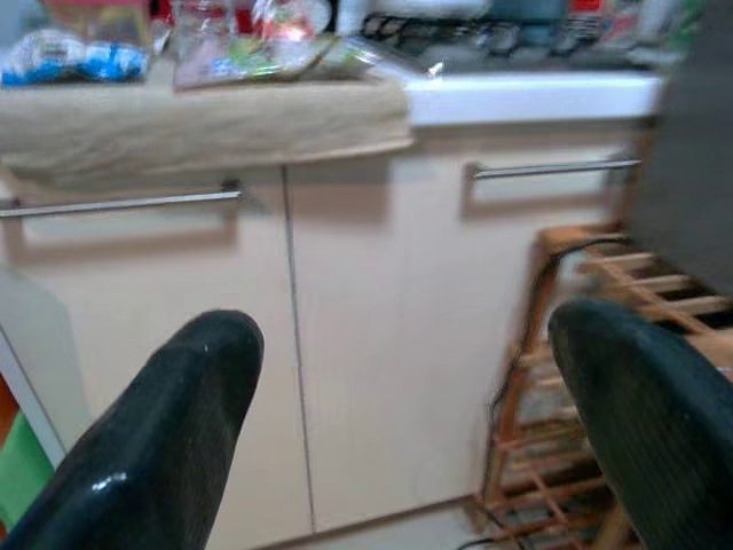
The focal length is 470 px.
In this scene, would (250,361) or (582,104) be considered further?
(582,104)

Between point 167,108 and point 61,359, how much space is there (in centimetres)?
29.5

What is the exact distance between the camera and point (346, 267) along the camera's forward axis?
1.686 ft

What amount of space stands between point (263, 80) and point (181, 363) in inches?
14.36

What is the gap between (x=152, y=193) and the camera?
0.410m

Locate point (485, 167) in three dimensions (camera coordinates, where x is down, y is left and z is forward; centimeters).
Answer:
(-11.0, -12.1, 48.8)

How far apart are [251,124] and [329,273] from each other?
185 mm

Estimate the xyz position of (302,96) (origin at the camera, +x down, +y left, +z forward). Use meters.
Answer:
(-0.146, 0.055, 0.387)

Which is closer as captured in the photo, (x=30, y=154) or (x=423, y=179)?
(x=30, y=154)

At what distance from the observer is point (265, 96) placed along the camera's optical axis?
381 mm

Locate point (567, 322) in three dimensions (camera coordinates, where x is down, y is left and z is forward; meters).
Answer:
(0.010, -0.041, 0.096)

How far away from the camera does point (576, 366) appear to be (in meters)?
0.093

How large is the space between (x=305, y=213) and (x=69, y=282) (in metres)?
0.233

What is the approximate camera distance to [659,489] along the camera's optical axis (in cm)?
6.9

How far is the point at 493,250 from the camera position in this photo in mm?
549

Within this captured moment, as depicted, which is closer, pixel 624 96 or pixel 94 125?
pixel 94 125

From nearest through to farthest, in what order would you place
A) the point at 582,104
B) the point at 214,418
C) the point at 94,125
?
the point at 214,418, the point at 94,125, the point at 582,104

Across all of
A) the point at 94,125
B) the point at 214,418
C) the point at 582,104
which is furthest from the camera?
the point at 582,104

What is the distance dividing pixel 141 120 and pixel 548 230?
0.435 meters

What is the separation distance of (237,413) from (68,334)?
18.62 inches

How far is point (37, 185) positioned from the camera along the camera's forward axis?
38.6cm

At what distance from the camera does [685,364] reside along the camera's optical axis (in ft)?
0.228

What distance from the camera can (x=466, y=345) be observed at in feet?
2.052
